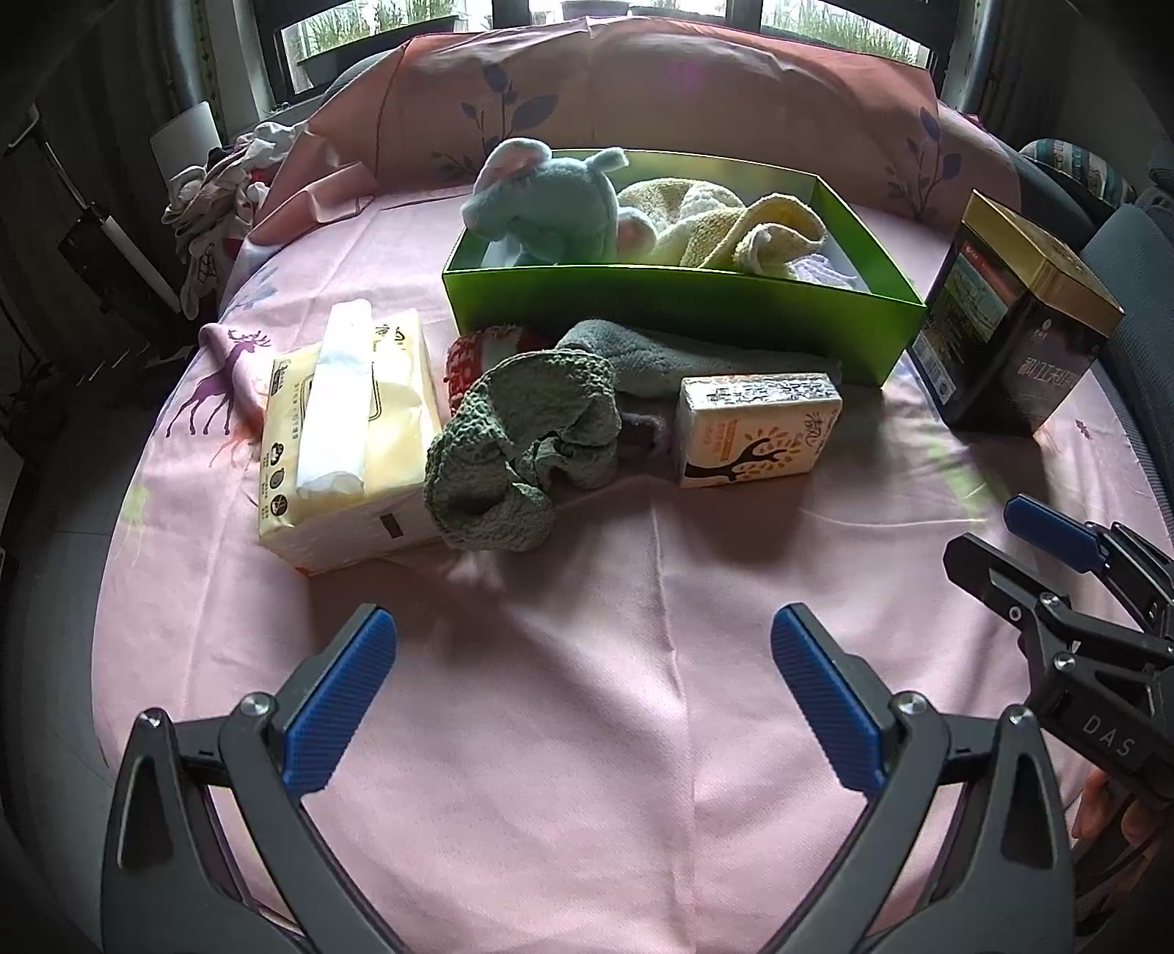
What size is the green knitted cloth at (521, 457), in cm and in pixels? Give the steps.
Real size ≈ 7.8 cm
Edges: (519, 550), (525, 353)
Apparent size = √((525 - 519)² + (550 - 353)²) = 197 px
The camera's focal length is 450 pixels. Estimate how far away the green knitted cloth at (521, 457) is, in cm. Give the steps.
Depth = focal length × real size / apparent size = 450 × 7.8 / 197 = 17.8 cm
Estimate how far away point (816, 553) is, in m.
0.19
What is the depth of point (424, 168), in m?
0.45
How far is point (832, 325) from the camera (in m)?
0.21
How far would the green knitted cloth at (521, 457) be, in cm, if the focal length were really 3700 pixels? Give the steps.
Depth = focal length × real size / apparent size = 3700 × 7.8 / 197 = 146.5 cm
